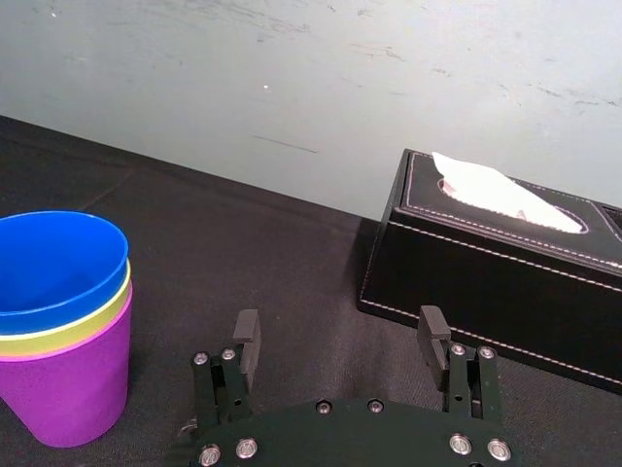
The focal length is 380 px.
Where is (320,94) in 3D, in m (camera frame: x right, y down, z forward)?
(0.009, -0.235, 0.621)

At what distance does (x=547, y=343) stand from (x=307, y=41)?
1.717ft

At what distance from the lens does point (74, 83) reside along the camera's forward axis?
0.73 m

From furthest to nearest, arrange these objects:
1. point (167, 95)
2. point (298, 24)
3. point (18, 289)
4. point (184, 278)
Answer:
1. point (167, 95)
2. point (298, 24)
3. point (184, 278)
4. point (18, 289)

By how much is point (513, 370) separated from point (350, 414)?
0.21 meters

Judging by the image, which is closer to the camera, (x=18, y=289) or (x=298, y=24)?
(x=18, y=289)

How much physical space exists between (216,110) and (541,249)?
1.946ft

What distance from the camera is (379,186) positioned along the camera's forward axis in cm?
67.8

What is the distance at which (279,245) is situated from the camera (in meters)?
0.35

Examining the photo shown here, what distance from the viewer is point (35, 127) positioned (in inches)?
17.93

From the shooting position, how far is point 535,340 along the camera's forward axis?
10.79 inches

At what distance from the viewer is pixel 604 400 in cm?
27.3

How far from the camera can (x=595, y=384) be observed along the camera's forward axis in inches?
11.04

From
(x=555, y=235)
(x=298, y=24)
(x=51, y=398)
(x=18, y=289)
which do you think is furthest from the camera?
(x=298, y=24)

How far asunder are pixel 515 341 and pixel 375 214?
0.45m

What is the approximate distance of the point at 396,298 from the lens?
0.29 m

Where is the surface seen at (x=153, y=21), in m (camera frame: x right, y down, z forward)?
(-0.268, -0.361, 0.629)

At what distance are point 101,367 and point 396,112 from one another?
558 mm

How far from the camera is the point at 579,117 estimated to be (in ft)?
1.79

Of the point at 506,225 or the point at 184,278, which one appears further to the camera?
the point at 184,278

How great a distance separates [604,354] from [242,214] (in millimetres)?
319

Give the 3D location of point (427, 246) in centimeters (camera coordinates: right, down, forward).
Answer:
(7.5, 0.5, 25.7)
